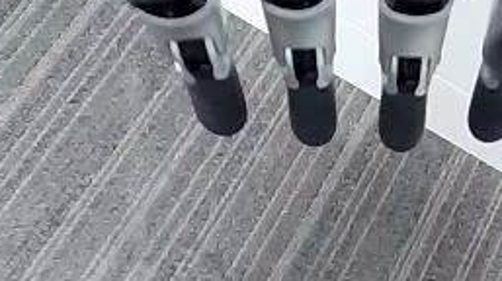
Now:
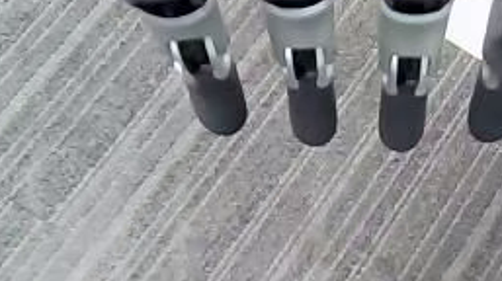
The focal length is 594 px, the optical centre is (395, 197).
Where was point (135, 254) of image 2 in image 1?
out of view
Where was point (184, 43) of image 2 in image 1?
on the gripper
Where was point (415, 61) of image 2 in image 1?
on the gripper
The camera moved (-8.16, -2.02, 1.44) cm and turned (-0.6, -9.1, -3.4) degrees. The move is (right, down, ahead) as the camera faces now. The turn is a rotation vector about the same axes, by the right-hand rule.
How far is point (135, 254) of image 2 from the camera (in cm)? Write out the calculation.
Match in image 1: out of view, so can't triangulate
Depth ≈ 59.9 cm
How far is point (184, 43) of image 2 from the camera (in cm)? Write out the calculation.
Match in image 1: it moves with the camera, so can't triangulate
Depth ≈ 14.8 cm
